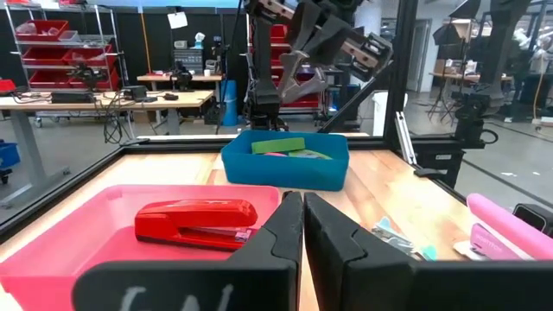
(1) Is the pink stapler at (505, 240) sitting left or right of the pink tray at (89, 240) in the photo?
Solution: right
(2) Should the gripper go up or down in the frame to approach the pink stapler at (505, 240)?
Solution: down
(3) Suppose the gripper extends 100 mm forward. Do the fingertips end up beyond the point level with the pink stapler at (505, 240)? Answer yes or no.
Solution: no
